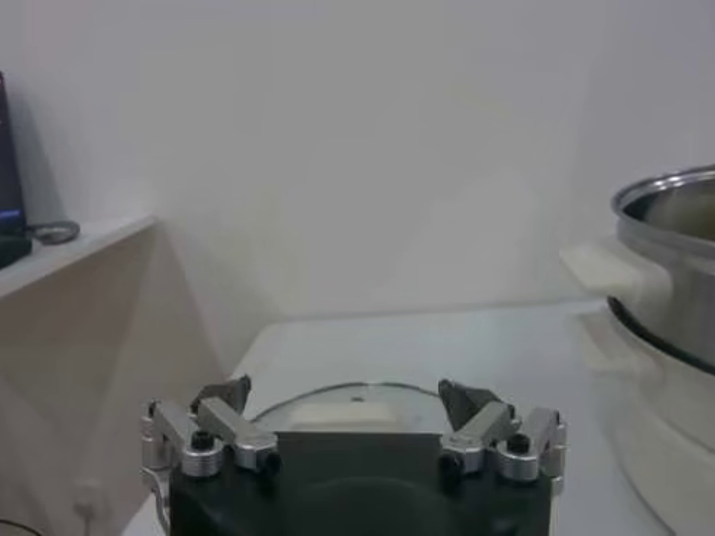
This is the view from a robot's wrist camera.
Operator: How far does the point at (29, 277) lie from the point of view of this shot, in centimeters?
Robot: Approx. 54.3 centimeters
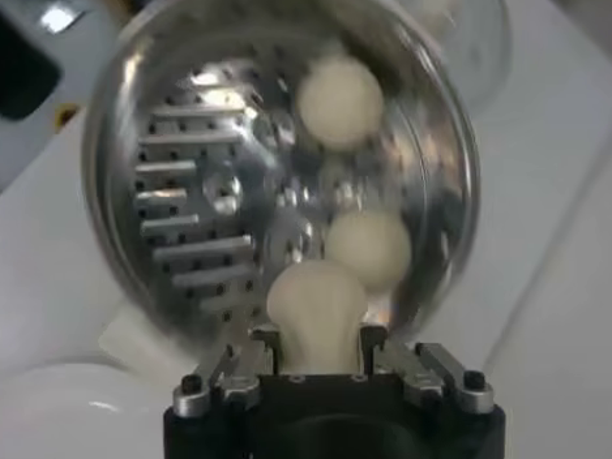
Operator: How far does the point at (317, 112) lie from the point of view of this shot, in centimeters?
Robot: Approx. 36.2 centimeters
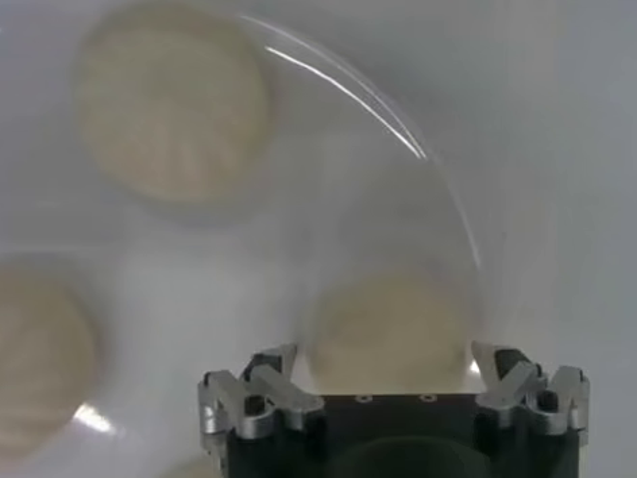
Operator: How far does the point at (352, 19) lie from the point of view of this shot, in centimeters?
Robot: Approx. 24.2 centimeters
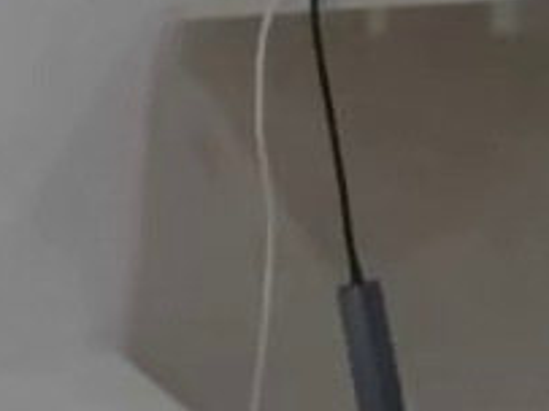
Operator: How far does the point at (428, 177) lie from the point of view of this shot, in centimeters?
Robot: Approx. 83.3 centimeters
